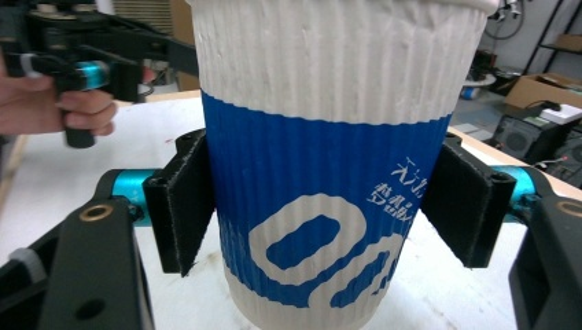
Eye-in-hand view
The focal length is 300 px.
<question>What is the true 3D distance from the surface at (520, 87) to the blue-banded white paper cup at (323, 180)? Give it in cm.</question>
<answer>Just about 273.8 cm.</answer>
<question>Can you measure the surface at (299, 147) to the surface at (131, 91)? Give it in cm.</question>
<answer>About 15.4 cm apart.</answer>
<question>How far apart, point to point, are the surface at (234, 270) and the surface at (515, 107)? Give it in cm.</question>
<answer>Just about 273.4 cm.</answer>
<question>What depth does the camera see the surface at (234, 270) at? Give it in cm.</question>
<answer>I'd estimate 9.6 cm.</answer>
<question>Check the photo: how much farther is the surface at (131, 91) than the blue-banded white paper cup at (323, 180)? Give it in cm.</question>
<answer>Looks like 11.0 cm.</answer>
